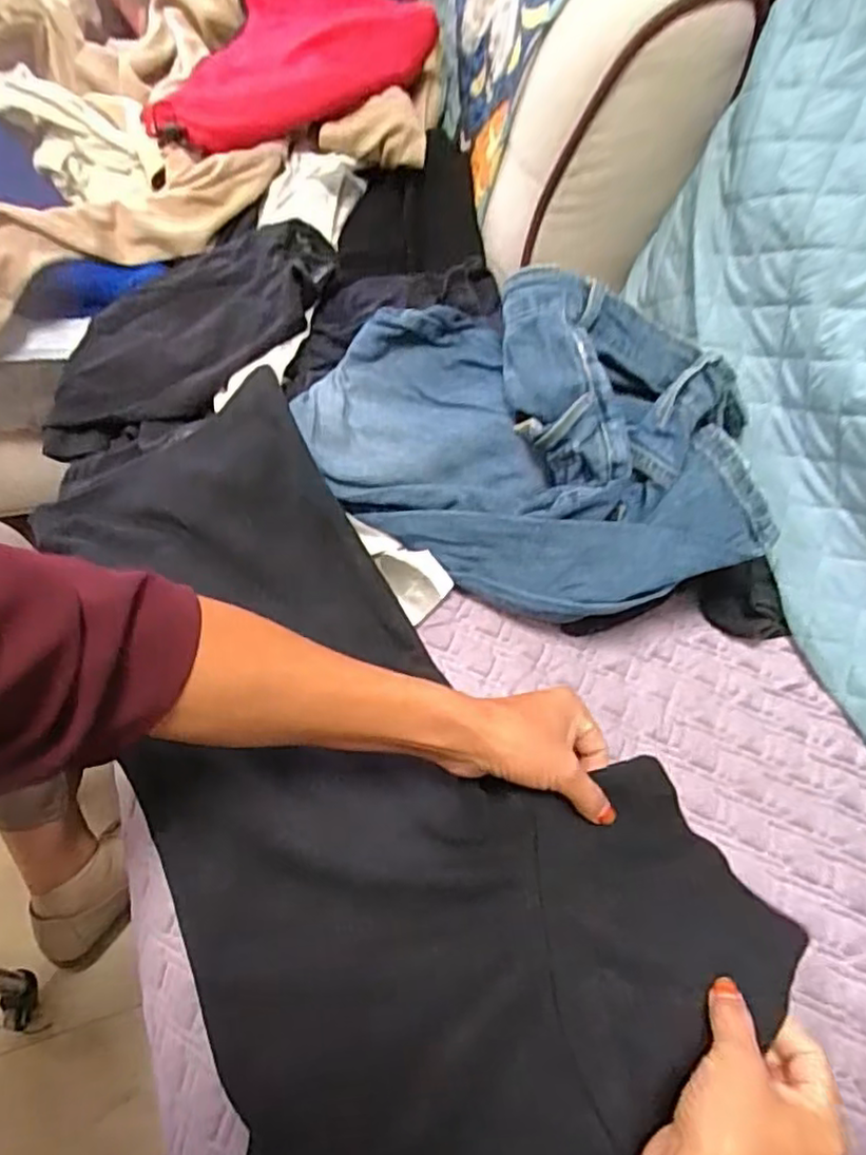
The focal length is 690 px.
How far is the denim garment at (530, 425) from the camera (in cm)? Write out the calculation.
Opposite edges: (297, 428), (742, 428)
Real size ≈ 34.1 cm
Apparent size = 742 - 297 = 445 px
Distance = focal length * real size / apparent size = 690 * 34.1 / 445 = 52.9 cm
